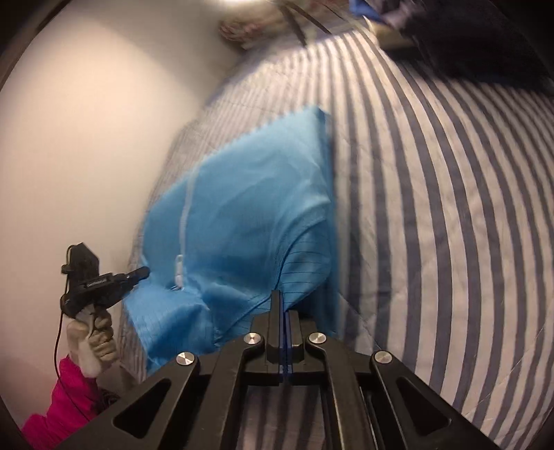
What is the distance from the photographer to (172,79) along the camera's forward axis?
0.581m

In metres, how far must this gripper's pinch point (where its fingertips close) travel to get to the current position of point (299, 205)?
0.075

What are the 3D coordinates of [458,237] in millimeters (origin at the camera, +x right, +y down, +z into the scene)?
(140, -1, 124)

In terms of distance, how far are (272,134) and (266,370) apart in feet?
0.757

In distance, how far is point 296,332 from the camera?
0.299 ft

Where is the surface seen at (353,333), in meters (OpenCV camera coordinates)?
(0.059, 0.075, 0.152)

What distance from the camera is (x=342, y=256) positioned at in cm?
17.9

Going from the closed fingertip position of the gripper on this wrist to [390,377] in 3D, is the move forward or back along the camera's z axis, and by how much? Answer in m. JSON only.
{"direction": "back", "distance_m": 0.073}

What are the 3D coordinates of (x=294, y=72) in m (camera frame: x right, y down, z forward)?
(0.033, -0.351, 0.353)

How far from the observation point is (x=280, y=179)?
0.194 metres

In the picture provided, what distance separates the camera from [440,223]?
13.7cm

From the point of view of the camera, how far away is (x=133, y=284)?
0.284 metres

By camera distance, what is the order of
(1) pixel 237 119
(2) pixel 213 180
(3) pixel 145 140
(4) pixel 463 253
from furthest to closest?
(3) pixel 145 140 → (1) pixel 237 119 → (2) pixel 213 180 → (4) pixel 463 253

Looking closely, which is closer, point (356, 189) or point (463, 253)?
point (463, 253)

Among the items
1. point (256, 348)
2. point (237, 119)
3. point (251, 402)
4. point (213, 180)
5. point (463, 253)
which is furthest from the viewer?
point (237, 119)

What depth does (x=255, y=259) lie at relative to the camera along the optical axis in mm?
185

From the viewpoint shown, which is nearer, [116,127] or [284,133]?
[284,133]

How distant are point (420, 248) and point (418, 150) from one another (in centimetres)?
9.9

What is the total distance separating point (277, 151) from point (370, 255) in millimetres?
137

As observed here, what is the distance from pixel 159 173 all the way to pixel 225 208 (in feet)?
1.721

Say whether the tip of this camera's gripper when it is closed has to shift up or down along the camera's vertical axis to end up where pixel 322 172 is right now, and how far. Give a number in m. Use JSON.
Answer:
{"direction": "up", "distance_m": 0.095}

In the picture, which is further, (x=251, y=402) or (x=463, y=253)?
(x=251, y=402)

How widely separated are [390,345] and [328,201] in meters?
0.123

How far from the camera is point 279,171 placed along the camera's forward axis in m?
0.198

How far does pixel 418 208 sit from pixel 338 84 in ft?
0.790

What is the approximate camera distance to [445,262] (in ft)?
0.416

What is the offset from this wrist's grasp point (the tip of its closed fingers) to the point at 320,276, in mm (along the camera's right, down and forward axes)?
(27, -11, 15)
